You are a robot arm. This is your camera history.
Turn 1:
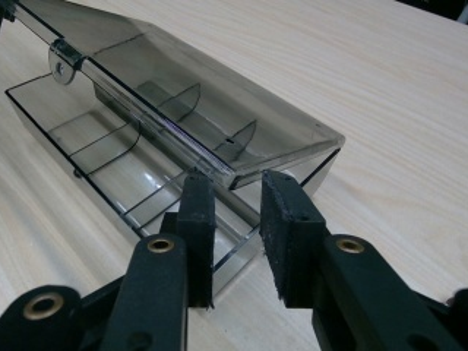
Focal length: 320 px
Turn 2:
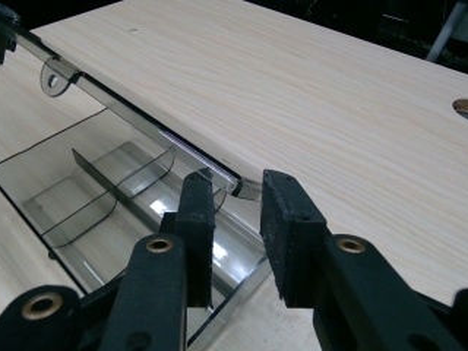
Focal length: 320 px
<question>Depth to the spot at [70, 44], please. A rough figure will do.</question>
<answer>roughly 43 centimeters</answer>
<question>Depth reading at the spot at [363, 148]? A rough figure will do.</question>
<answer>roughly 32 centimeters</answer>
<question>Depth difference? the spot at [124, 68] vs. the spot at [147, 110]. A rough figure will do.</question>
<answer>roughly 6 centimeters</answer>
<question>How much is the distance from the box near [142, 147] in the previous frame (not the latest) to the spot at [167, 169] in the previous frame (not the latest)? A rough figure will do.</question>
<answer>roughly 3 centimeters</answer>
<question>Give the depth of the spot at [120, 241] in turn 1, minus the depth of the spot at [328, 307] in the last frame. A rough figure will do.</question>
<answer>12 centimeters</answer>
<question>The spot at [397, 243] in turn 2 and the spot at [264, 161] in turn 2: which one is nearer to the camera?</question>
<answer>the spot at [397, 243] in turn 2</answer>
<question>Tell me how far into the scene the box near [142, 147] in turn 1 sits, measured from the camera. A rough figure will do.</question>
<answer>roughly 23 centimeters</answer>
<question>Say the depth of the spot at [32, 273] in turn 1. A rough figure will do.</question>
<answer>roughly 17 centimeters</answer>
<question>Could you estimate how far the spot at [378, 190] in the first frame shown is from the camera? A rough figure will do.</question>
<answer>roughly 23 centimeters</answer>
